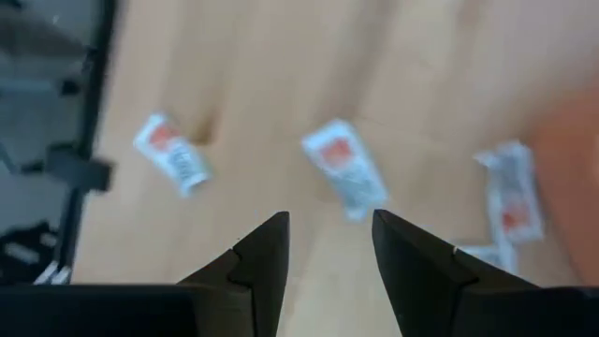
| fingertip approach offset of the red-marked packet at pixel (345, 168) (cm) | 9 |
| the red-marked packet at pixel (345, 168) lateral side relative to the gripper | right |
